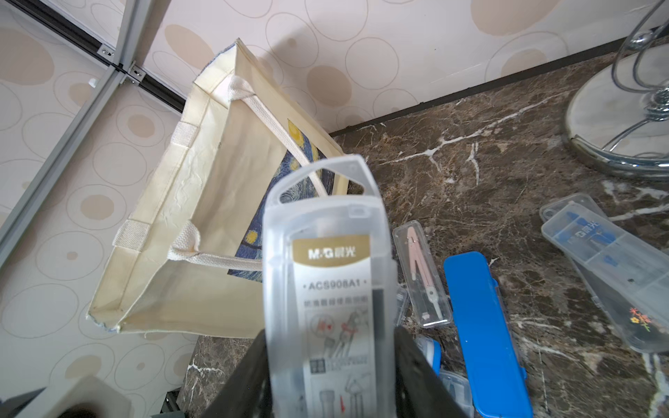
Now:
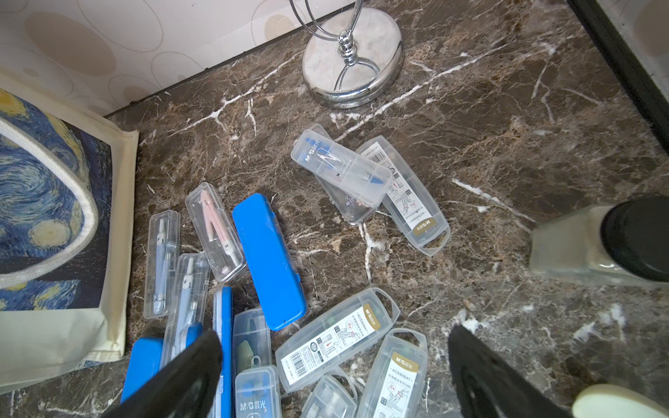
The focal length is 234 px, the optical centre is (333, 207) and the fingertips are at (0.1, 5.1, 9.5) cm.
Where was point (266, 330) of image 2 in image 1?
[470, 407]
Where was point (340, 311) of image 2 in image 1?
out of view
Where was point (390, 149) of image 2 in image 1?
out of view
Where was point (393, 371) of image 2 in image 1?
out of view
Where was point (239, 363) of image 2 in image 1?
out of view
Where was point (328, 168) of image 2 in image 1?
[608, 264]
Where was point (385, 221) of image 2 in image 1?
out of view
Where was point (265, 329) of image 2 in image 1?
[468, 405]
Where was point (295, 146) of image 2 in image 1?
[547, 217]
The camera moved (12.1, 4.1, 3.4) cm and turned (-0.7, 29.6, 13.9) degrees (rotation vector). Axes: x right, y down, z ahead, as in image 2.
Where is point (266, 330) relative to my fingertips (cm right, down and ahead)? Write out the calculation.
In image 1: (470, 407)
Lens distortion: small
With the camera's turn undone = (470, 407) rotated by (0.7, -29.6, -13.9) degrees = (371, 350)
Disparity in x = 371 − 266 = 105 px
Pixels from centre = 371 − 333 = 38 px
Depth = (focal length × move right − pixels from centre × move ahead) ÷ disparity = (234 × 12.1 − 38 × 3.4) ÷ 105 = (2831.4 − 129.2) ÷ 105 = 2702.2 ÷ 105 = 25.7 cm
Right of the camera ≈ -7.3 cm
Down from the camera ≈ 12.6 cm
Offset = (right, down, depth) − fingertips = (-7.3, 12.6, 25.7) − (0.1, 5.1, 9.5) = (-7.4, 7.5, 16.2) cm
Is that point where the fingertips would close? no
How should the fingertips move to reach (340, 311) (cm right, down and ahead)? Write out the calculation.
In image 1: out of view, so can't triangulate
Depth by eye ≈ 24.3 cm
Right of the camera ≈ 0.7 cm
Down from the camera ≈ 10.1 cm
Offset = (right, down, depth) − fingertips = (0.7, 10.1, 24.3) − (0.1, 5.1, 9.5) = (0.6, 5.0, 14.8) cm
Is that point where the fingertips would close? no
